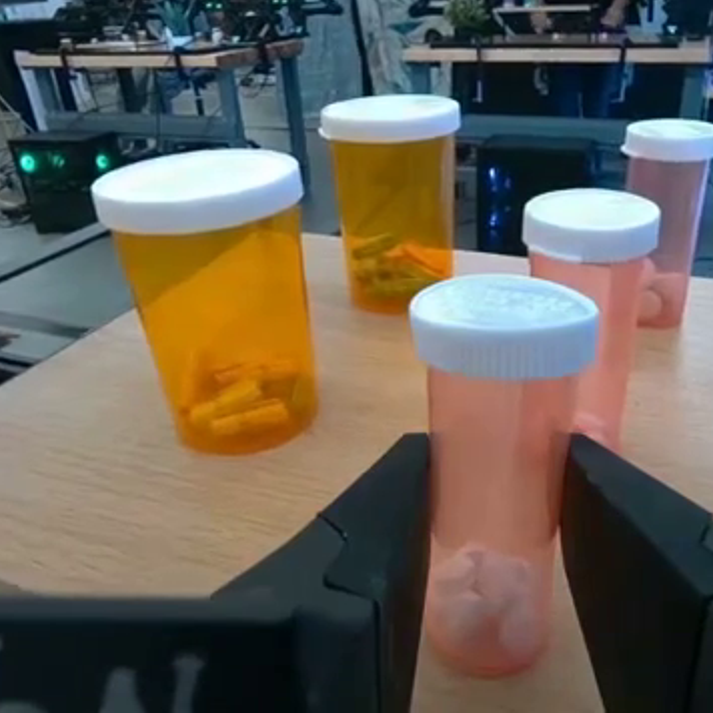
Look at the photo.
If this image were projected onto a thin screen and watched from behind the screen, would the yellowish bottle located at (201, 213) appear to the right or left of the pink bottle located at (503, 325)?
right
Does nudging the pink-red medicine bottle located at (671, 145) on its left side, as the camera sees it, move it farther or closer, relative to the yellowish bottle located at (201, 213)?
farther
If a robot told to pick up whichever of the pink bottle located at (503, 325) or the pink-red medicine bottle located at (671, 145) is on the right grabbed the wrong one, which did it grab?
the pink bottle
